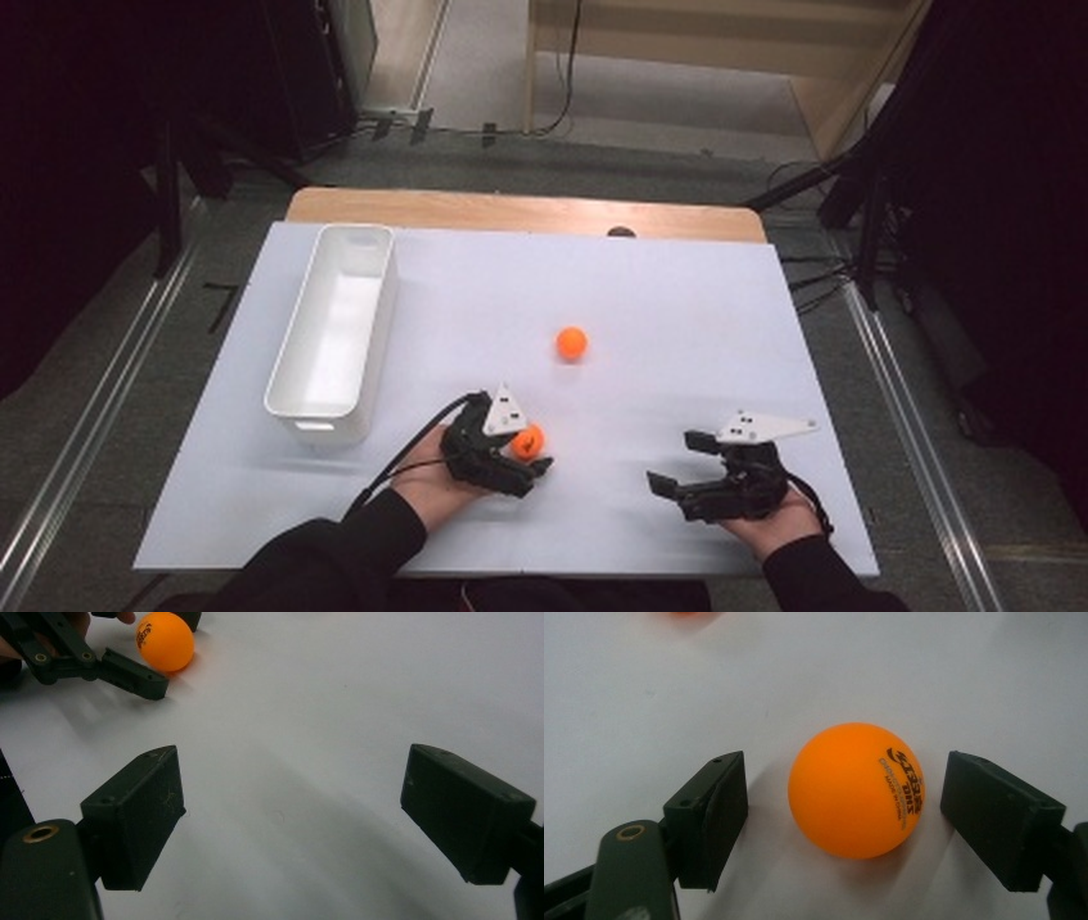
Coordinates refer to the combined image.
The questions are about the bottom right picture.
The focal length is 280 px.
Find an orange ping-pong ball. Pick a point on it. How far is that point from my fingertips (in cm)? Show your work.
Where the fingertips would meet: pixel (840, 771), depth ≈ 11.2 cm
Orange ping-pong ball: pixel (856, 790), depth ≈ 6.7 cm
Ahead = object depth - fingertip depth = 6.7 - 11.2 = -4.5 cm
Right of the fingertips ≈ 0.0 cm
Down from the fingertips ≈ 0.4 cm
Total distance = sqrt(ahead^2 + right^2 + down^2) = sqrt((-4.5)^2 + 0.0^2 + 0.4^2) = 4.5 cm
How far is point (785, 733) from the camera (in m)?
0.119
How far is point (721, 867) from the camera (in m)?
0.070
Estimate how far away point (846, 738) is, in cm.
7.3
